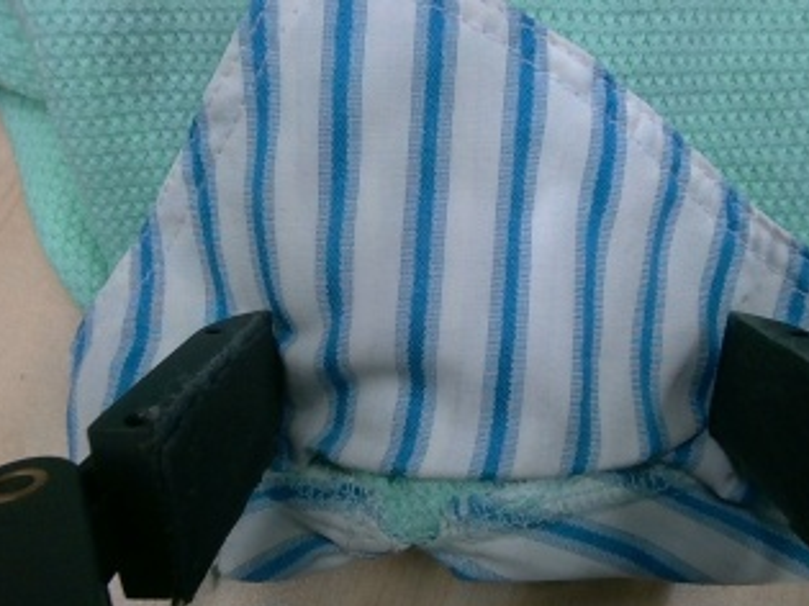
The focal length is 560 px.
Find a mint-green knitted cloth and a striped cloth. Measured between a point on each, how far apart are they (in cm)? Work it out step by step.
Mint-green knitted cloth: pixel (758, 70), depth ~ 10.0 cm
Striped cloth: pixel (432, 196), depth ~ 8.4 cm
Offset in the image plane ~ 6.4 cm
Depth offset = 10.0 - 8.4 = 1.6 cm
Distance = sqrt(offset in the image plane**2 + depth offset**2) = sqrt(6.4**2 + 1.6**2) = 6.6 cm
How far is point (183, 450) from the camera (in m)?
0.062
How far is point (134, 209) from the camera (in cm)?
9.6
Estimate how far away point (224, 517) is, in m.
0.071
